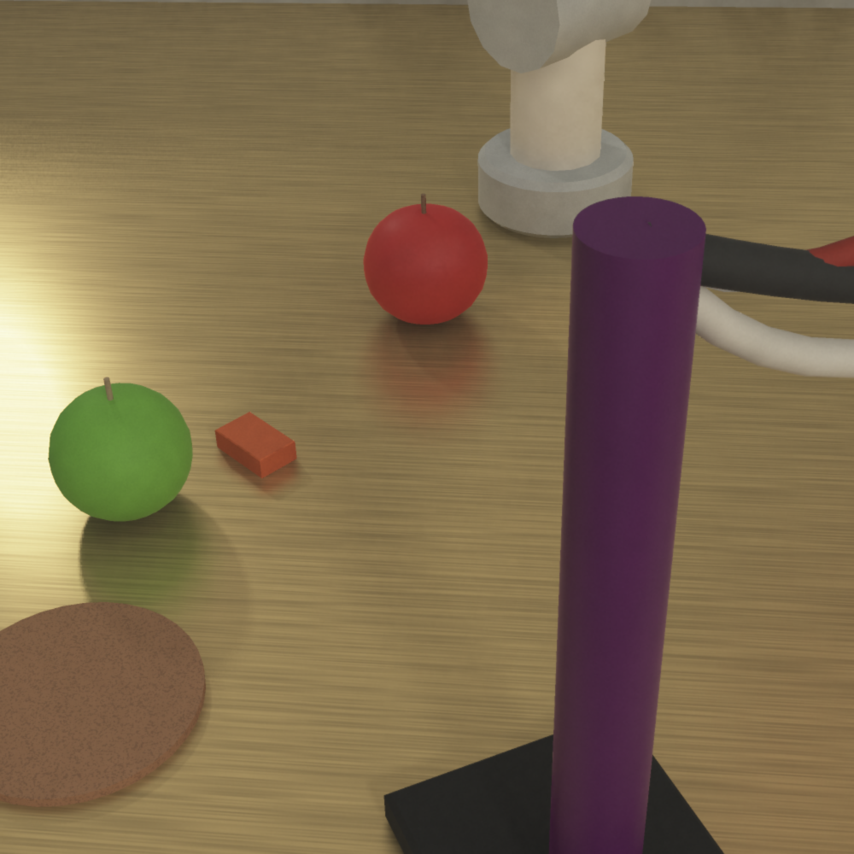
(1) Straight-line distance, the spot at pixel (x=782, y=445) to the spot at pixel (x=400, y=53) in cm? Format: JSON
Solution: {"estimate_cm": 52.2}
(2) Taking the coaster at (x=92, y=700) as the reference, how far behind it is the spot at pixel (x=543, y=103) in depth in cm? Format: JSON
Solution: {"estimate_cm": 25.2}
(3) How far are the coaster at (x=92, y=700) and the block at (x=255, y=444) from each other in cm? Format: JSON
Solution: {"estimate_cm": 15.4}
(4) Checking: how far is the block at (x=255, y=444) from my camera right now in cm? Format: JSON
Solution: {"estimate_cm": 62.5}
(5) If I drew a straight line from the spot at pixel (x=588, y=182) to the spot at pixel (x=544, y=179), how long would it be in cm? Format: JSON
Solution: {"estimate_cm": 2.5}
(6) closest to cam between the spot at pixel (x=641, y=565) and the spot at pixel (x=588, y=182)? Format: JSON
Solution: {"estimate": "spot at pixel (x=641, y=565)"}
